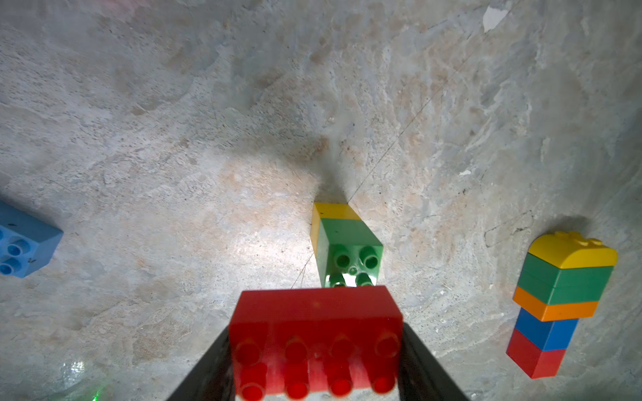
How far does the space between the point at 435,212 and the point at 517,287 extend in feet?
0.47

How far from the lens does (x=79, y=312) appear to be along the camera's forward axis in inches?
7.72

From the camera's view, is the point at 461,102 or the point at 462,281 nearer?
the point at 461,102

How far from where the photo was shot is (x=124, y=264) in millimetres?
190

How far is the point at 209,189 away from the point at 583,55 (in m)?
0.33

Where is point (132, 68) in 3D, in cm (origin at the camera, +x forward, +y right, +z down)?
(15.4, -12.7, -8.8)

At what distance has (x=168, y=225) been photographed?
0.19m

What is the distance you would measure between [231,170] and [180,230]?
65mm

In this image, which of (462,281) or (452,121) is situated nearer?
(452,121)

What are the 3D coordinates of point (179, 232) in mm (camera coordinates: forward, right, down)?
(189, -115, 21)

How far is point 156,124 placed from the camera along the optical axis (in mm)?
165

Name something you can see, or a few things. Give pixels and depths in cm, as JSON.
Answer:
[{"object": "red brick", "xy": [314, 308], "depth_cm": 8.7}]

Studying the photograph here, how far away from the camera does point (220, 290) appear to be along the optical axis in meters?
0.21

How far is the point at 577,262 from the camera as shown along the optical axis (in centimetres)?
21.5

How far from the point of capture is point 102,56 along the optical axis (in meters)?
0.15

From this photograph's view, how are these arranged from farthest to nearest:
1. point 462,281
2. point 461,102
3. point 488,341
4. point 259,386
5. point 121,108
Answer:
point 488,341 > point 462,281 > point 461,102 > point 121,108 > point 259,386

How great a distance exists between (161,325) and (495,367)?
15.56 inches

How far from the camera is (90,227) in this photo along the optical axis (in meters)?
0.18
